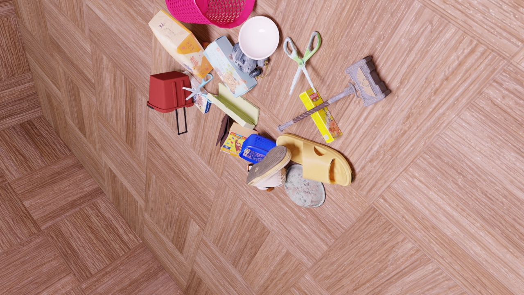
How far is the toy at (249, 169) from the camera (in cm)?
128.3
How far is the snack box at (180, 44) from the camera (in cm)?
117.4
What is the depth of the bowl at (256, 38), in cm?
99.8
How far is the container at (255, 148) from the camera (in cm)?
118.9
